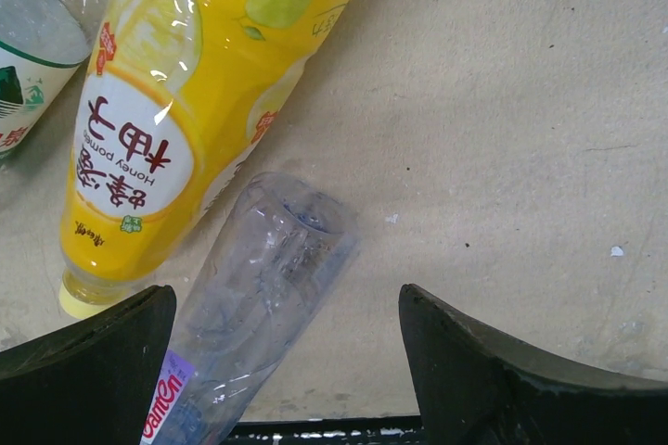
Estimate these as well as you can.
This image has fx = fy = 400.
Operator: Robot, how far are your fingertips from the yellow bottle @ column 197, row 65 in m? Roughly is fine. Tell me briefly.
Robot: Distance from the fingertips to the yellow bottle: 0.08 m.
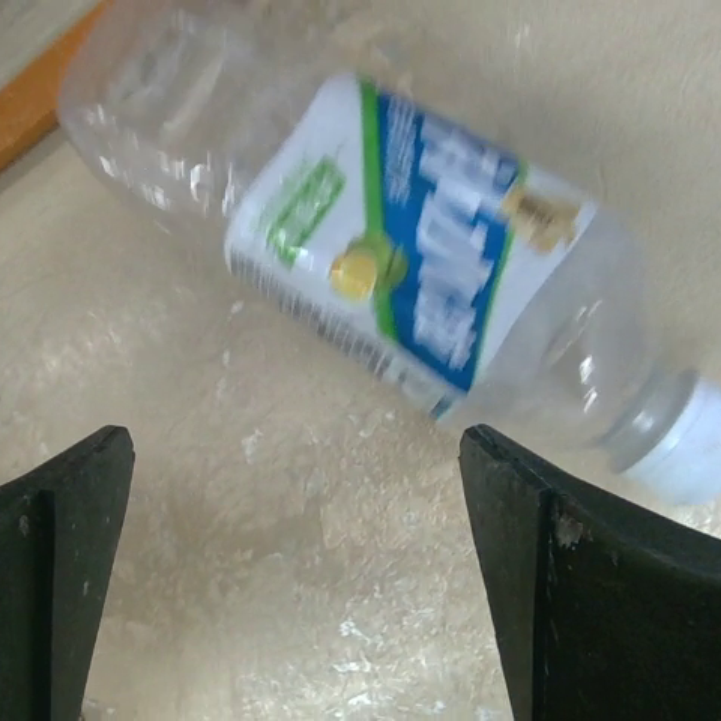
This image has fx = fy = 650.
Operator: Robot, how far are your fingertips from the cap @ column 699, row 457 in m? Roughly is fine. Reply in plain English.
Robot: Distance from the fingertips to the cap @ column 699, row 457: 0.12 m.
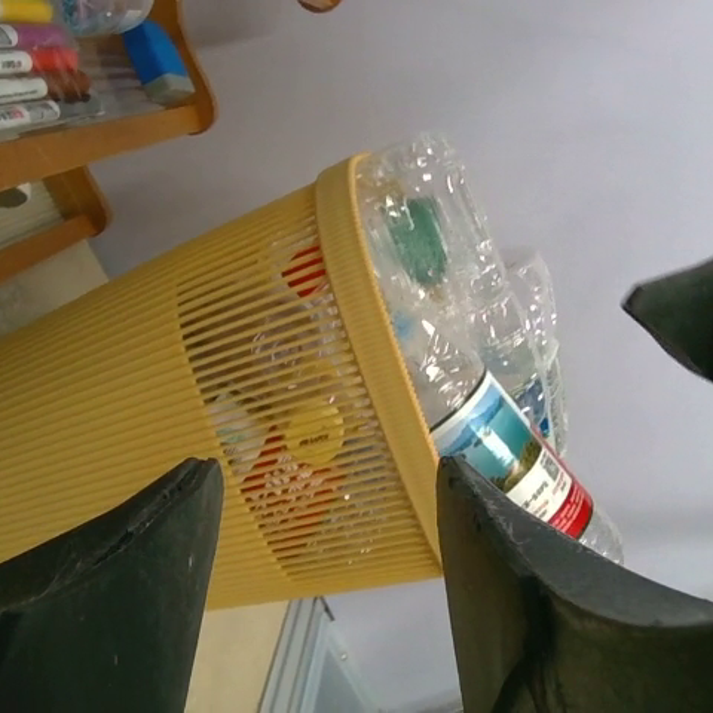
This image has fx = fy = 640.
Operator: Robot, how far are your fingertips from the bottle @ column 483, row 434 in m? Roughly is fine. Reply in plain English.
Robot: Distance from the fingertips to the bottle @ column 483, row 434: 0.16 m.
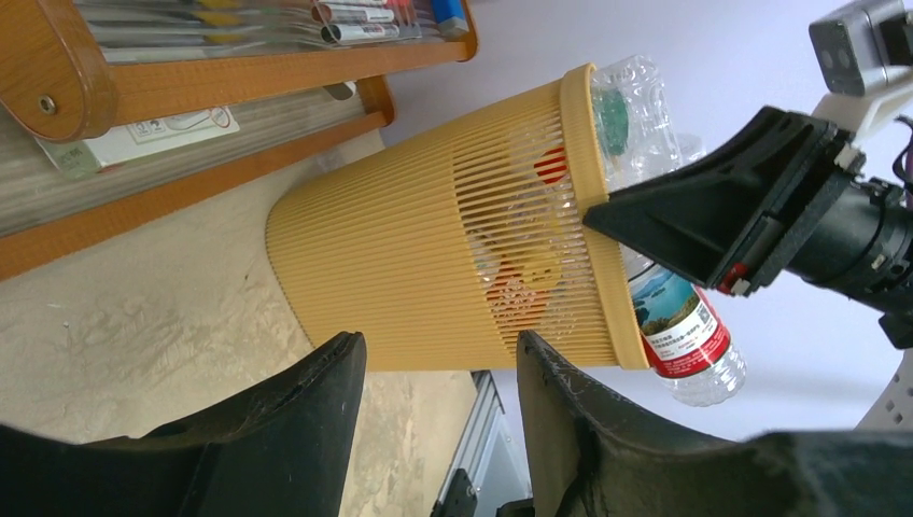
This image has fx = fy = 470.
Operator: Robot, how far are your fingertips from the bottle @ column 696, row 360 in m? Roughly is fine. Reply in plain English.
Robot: Distance from the fingertips to the bottle @ column 696, row 360: 0.26 m.
